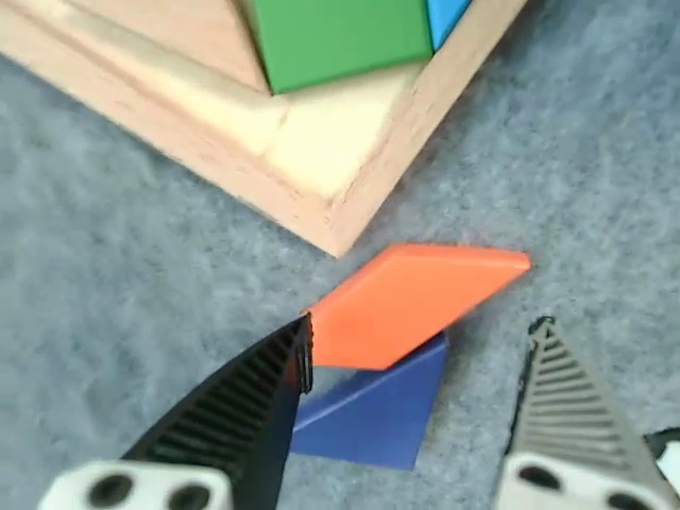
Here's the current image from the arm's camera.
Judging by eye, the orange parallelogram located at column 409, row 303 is 12.9 cm from the camera.
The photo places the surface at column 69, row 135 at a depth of 13.1 cm.
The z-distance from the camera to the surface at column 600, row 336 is 13.9 cm.
